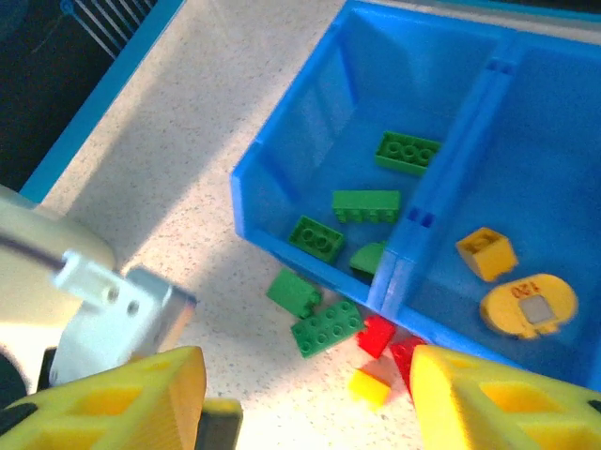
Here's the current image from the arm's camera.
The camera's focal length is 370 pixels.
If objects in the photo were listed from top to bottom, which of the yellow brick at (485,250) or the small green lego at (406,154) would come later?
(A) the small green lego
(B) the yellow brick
(B)
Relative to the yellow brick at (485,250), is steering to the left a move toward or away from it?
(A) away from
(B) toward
(A)
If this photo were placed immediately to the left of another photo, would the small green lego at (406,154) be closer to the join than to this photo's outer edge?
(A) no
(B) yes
(B)
